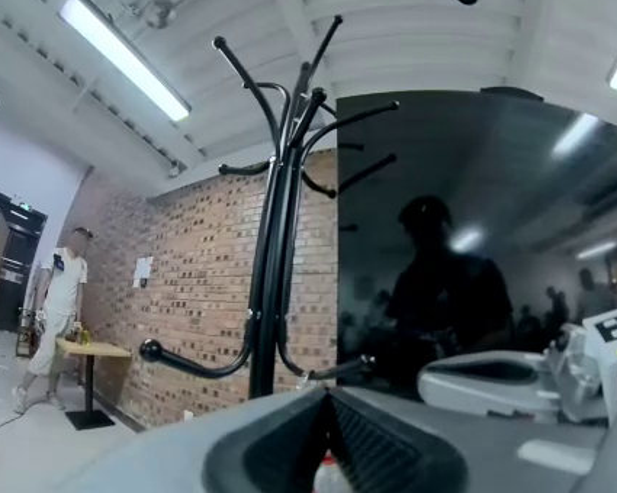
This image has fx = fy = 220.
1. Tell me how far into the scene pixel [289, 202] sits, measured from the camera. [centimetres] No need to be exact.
32
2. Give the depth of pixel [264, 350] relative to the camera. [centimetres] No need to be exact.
24
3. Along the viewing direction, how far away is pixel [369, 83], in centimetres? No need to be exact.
143
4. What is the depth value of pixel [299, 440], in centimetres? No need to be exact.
7
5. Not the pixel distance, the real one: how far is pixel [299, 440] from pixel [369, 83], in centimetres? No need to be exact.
193
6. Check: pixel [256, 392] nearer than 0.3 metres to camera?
Yes.
